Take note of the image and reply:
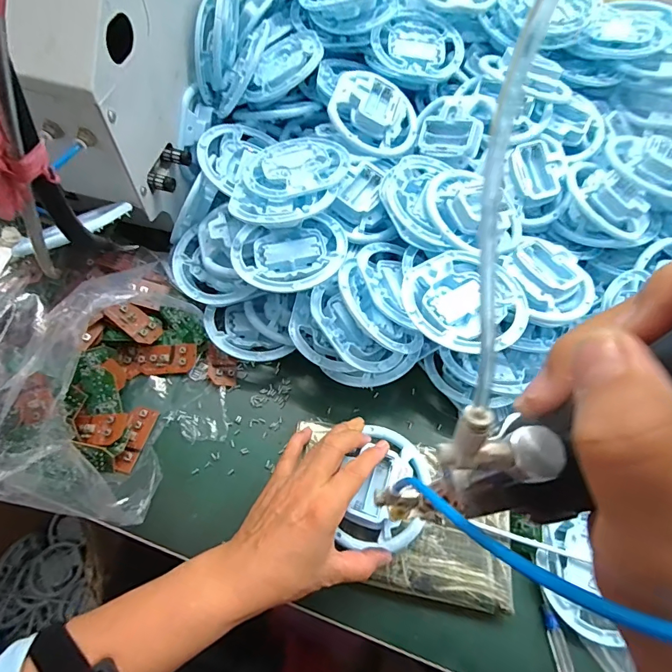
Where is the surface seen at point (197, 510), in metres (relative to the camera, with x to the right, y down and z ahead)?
(-0.123, 0.154, 0.373)

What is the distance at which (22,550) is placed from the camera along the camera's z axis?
3.044 ft

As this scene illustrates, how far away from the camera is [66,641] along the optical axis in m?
0.268

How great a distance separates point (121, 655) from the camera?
0.850ft

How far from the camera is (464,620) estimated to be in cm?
35.9

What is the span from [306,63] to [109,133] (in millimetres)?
210

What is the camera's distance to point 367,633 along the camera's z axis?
1.147 ft

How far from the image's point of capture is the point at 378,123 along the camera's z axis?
0.438m

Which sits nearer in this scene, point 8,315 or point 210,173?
point 8,315

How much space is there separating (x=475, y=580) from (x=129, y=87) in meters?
0.504

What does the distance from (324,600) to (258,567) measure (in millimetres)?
94

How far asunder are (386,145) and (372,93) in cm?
5.6

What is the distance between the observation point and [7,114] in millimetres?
207

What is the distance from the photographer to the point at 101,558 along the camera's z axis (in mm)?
491

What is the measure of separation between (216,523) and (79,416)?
0.535 ft

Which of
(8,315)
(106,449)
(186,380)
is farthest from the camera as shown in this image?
(186,380)

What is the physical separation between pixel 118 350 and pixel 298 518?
263mm

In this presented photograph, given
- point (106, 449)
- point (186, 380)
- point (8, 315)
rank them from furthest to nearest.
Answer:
1. point (186, 380)
2. point (106, 449)
3. point (8, 315)

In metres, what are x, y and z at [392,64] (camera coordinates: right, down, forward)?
(0.063, -0.303, 0.471)

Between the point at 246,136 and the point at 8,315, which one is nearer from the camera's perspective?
the point at 8,315

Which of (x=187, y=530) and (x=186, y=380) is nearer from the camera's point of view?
(x=187, y=530)

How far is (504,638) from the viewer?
1.136 feet

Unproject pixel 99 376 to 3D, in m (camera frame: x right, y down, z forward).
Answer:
(-0.225, 0.039, 0.403)
